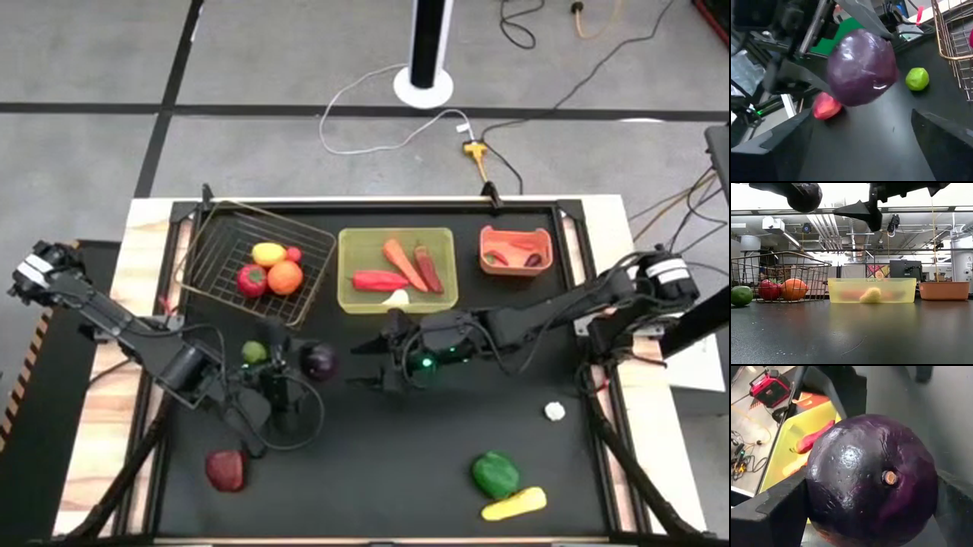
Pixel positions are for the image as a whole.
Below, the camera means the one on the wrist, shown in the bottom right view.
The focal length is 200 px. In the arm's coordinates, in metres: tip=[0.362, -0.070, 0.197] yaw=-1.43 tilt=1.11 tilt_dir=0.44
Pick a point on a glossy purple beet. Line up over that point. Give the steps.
Glossy purple beet: pixel (872, 480)
Where the gripper would land: (870, 474)
Error right in the image ≈ 0.011 m
Error up in the image ≈ -0.016 m
Image right, in the arm's axes = (cos(yaw), sin(yaw)) = (cos(-1.43), sin(-1.43)) = (0.140, -0.990)
Image up, in the arm's axes = (-sin(yaw), cos(yaw)) = (0.990, 0.140)
Move = error right · image right + error up · image up = 0.011 · (0.140, -0.990) + (-0.016) · (0.990, 0.140) = (-0.014, -0.013) m
Goal = tip + move = (0.362, -0.070) + (-0.014, -0.013) = (0.348, -0.083) m
Distance to move = √((-0.014)² + (-0.013)²) = 0.019 m
Lined up before moving (within 0.02 m)? 0.019 < 0.02, so yes
